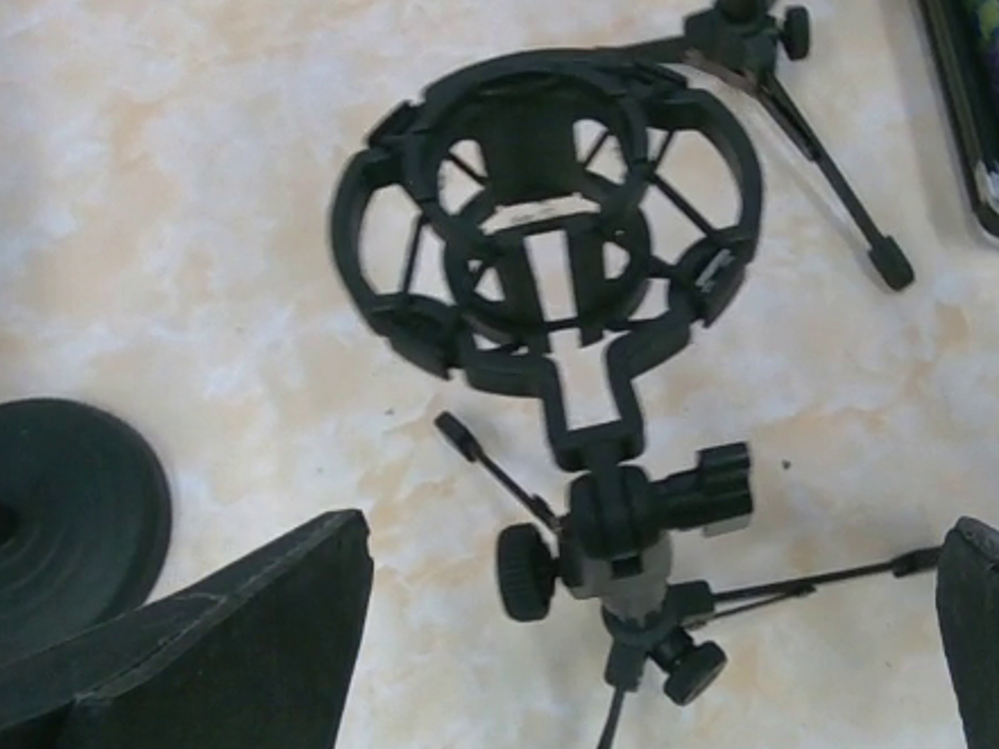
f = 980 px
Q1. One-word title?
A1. Tripods

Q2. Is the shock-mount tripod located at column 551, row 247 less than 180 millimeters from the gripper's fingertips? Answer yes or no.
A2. Yes

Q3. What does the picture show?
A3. It shows a black microphone-style shock mount on a small tripod, seen from above between dark gripper fingers.

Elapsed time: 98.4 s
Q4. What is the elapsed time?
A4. 98.4 s

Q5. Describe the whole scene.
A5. A black shock mount on a small tripod stands on a pale, marbled surface, with part of another small tripod near the top. A round black disc sits at the left, and a dark-edged object is partly visible at the top right. Dark gripper fingers reach in from the lower corners.

